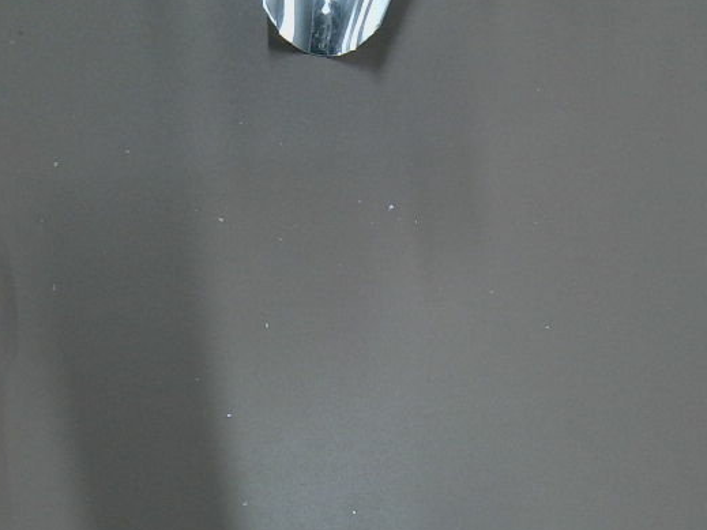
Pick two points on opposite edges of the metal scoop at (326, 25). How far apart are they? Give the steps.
Real span ≈ 5.9 cm
Endpoints: (275, 25), (379, 25)
Span in pixels = 379 − 275 = 104 px
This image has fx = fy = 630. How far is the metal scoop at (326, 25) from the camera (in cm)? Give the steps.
Depth = focal length × real span ÷ span in pixels = 630 × 5.9 ÷ 104 = 35.7 cm
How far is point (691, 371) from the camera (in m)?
0.391
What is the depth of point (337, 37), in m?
0.362
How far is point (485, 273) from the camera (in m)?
0.385
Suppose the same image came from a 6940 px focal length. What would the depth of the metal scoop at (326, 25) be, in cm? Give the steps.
Depth = focal length × real span ÷ span in pixels = 6940 × 5.9 ÷ 104 = 393.7 cm
